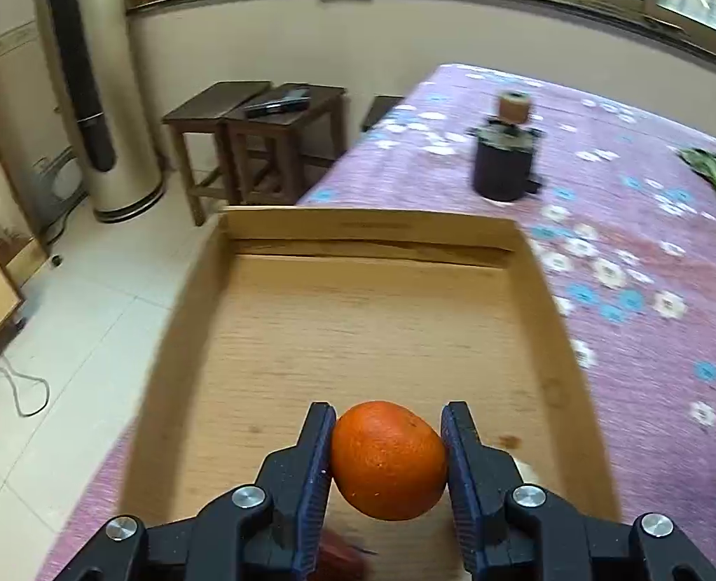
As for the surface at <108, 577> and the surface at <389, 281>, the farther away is the surface at <389, 281>.
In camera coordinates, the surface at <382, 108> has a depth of 4.2 ft.
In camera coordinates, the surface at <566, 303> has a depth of 0.9 ft.
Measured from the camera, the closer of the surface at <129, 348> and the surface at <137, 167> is the surface at <129, 348>.
